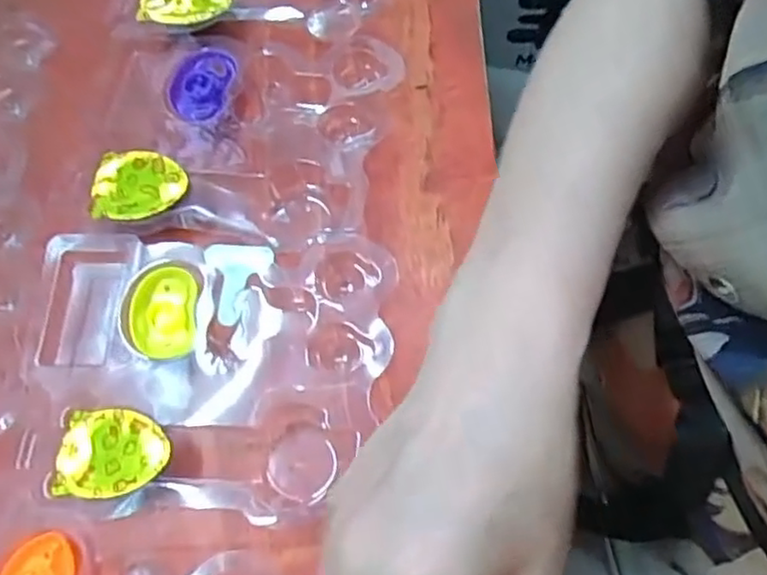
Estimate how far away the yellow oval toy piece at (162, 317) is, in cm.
34.1
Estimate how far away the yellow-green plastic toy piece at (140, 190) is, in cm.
36.0
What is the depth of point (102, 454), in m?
0.309
